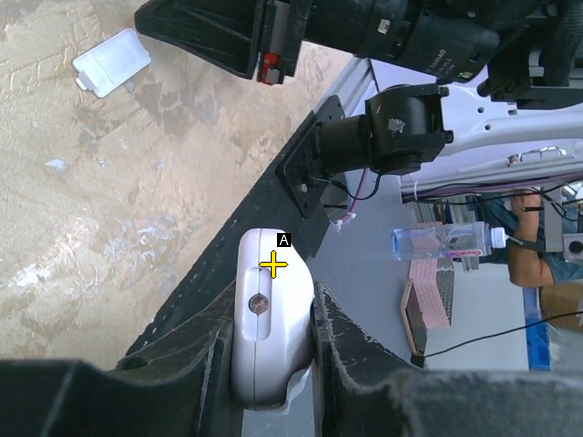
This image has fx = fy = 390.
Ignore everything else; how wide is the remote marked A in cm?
2.0 cm
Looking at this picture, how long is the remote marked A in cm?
4.7 cm
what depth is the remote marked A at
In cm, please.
10.5 cm
